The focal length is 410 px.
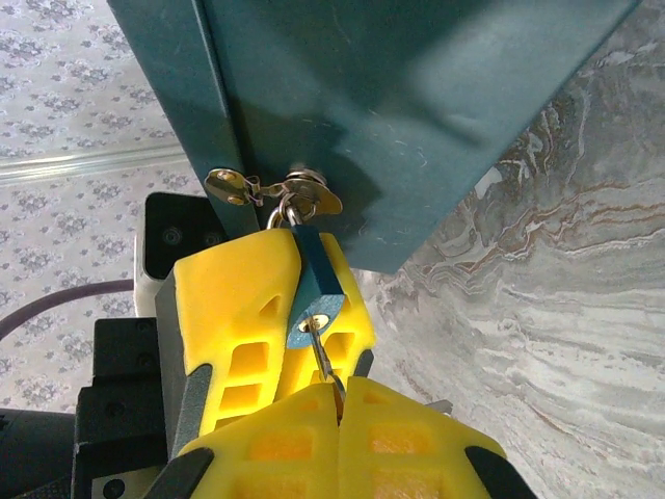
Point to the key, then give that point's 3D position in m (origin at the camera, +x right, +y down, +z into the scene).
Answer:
[324,359], at (-0.002, 0.028, 0.103)

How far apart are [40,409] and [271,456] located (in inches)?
30.64

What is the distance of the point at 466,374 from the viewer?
0.244 metres

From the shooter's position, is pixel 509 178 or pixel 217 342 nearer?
pixel 217 342

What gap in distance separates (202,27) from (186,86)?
0.015m

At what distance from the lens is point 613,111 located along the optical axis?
0.121m

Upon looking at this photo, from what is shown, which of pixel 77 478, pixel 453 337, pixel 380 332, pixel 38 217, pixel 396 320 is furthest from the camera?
pixel 38 217

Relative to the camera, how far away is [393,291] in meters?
0.343

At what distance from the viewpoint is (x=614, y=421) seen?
0.467 feet

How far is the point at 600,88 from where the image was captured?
123mm

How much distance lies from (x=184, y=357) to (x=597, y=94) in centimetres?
14.2

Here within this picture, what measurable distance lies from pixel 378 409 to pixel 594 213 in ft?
0.347

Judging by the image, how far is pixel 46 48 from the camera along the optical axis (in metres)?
0.564

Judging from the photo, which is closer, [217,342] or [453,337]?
[217,342]

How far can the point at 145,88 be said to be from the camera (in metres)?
0.678

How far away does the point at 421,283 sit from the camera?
0.284 m

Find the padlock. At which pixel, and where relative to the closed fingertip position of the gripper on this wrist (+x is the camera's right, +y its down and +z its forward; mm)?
(315,291), offset (-6, -25, 5)

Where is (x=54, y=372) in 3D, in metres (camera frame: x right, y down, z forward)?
(-0.468, 0.206, 0.673)

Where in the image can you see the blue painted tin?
[395,104]

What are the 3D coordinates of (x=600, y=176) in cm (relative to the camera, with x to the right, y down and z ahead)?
(8.6, -2.4, 12.9)
